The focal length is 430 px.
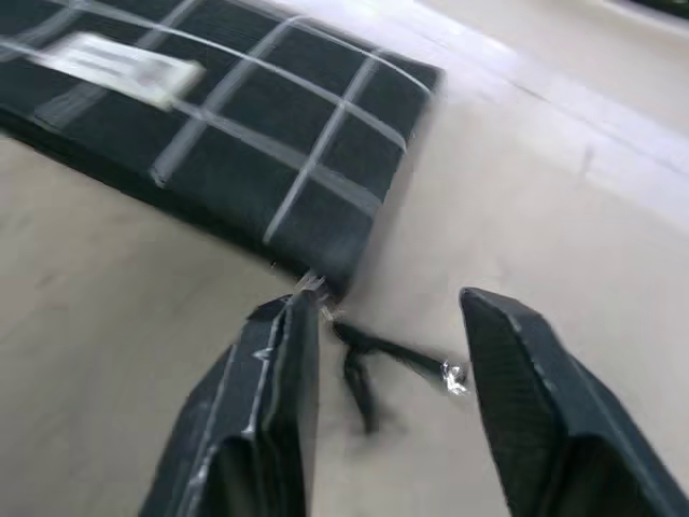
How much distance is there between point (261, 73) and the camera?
6.77 inches

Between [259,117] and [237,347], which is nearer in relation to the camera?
[237,347]

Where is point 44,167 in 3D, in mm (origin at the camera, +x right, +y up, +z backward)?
(-117, 37, -167)

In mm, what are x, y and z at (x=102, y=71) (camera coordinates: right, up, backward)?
(-90, 72, -160)

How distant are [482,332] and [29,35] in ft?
0.648

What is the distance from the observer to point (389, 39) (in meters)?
0.227

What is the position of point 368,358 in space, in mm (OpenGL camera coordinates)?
(10, -31, -134)

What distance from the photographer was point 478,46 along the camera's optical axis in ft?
0.761

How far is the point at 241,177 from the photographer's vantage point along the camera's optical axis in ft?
0.475

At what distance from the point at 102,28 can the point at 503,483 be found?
0.683 ft

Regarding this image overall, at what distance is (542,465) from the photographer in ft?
0.203

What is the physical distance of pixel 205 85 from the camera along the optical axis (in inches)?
6.44

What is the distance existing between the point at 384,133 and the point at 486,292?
0.322ft

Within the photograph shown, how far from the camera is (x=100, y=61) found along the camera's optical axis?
162 mm

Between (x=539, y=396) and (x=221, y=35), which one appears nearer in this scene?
(x=539, y=396)

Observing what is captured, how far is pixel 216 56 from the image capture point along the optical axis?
173 mm

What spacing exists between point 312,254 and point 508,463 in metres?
0.081

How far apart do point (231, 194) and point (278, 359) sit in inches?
3.48

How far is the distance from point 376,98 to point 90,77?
0.112m

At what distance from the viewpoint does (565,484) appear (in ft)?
0.201
